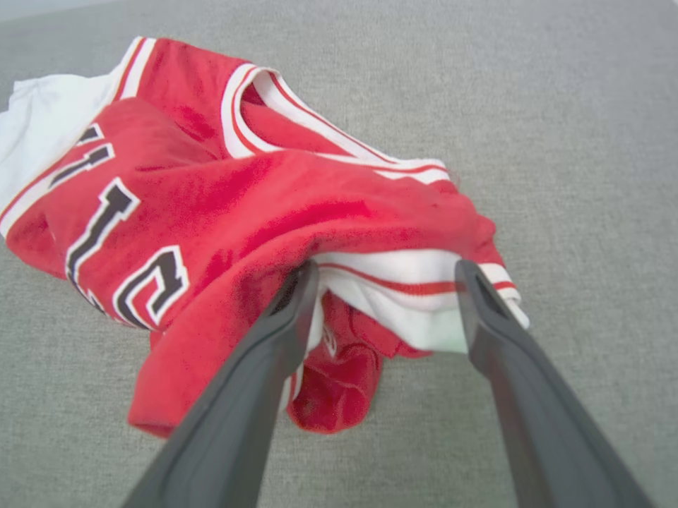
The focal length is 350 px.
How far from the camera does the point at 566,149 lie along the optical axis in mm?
196

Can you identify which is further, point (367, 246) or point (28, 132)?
point (28, 132)

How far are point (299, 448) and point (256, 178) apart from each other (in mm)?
118

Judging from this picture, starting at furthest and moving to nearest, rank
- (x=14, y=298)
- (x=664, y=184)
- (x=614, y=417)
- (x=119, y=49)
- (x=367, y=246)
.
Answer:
(x=119, y=49) > (x=14, y=298) > (x=664, y=184) > (x=614, y=417) > (x=367, y=246)

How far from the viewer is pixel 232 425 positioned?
65 millimetres

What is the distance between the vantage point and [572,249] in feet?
0.553

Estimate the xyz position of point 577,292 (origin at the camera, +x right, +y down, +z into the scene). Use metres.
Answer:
(0.119, 0.019, 0.159)

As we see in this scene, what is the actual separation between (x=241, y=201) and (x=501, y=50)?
235 mm

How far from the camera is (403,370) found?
159 mm

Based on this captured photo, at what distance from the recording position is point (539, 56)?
239 mm

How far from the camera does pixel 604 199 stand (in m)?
0.179

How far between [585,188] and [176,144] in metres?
0.215

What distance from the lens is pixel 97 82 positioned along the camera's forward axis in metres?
0.265

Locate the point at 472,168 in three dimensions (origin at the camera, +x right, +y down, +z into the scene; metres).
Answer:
(0.079, -0.051, 0.197)

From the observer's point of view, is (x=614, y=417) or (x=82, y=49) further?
(x=82, y=49)

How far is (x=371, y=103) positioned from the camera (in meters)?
0.230

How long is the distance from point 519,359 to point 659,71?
0.299 meters

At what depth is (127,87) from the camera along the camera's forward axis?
23.8cm

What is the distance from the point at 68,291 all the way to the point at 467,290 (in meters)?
0.212

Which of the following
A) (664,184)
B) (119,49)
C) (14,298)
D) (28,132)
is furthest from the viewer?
(119,49)

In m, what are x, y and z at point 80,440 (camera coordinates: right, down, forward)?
(-0.122, 0.088, 0.173)

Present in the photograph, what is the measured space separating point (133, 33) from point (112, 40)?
0.063 feet

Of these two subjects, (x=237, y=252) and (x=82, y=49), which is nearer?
(x=237, y=252)
